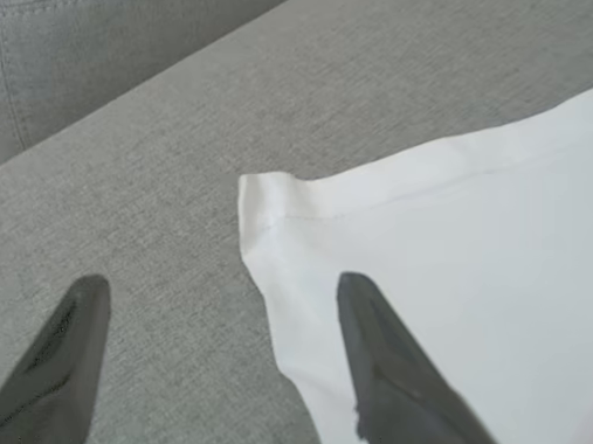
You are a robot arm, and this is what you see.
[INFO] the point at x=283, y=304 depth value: 6.7 inches.
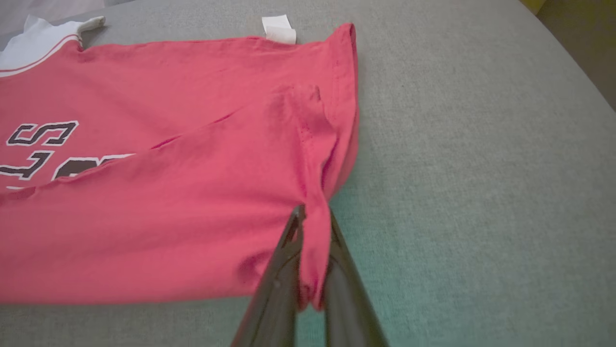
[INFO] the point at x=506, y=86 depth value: 7.6 inches.
